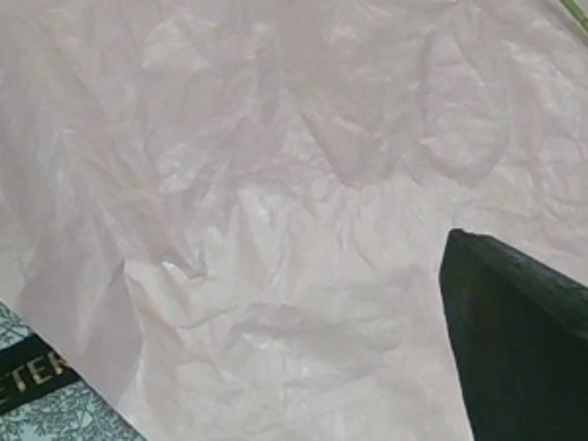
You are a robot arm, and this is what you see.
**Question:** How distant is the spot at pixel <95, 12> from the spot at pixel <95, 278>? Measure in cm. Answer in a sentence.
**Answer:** Measured in 3D, the distance from the spot at pixel <95, 278> to the spot at pixel <95, 12> is 11.2 cm.

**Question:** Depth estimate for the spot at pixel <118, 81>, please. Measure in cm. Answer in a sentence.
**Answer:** The range from the camera to the spot at pixel <118, 81> is 34.9 cm.

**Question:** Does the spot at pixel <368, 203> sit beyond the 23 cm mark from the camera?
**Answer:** Yes.

